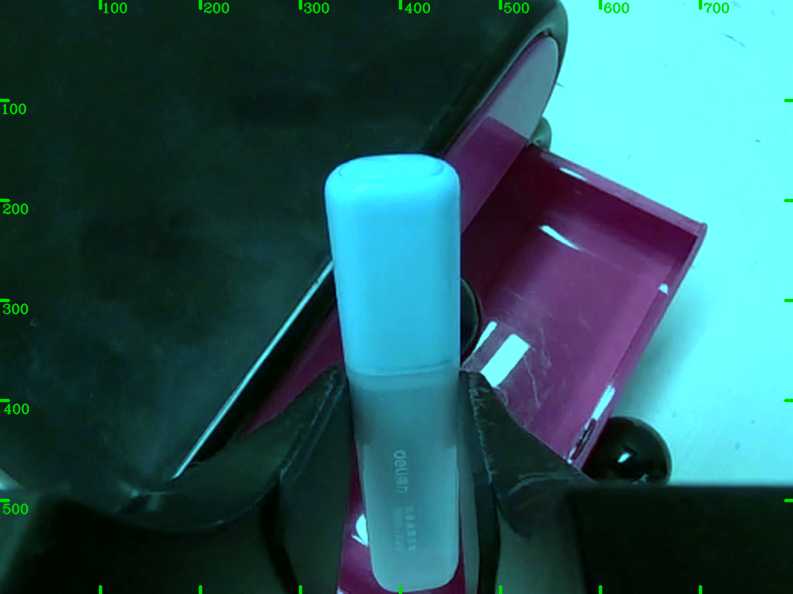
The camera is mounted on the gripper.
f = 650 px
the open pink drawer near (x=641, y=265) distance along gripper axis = 89 millimeters
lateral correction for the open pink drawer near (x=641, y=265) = right
